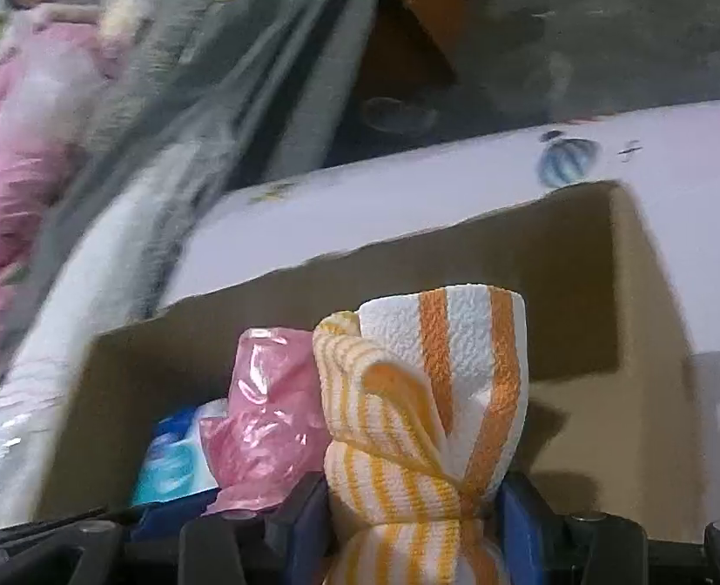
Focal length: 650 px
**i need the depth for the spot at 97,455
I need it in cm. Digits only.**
33.9

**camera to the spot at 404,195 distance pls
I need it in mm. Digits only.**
446

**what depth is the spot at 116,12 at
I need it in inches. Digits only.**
35.0

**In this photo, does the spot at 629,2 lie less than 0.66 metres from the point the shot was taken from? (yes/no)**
No

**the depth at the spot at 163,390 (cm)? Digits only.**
37.9

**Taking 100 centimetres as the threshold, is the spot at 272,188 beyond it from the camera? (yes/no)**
No

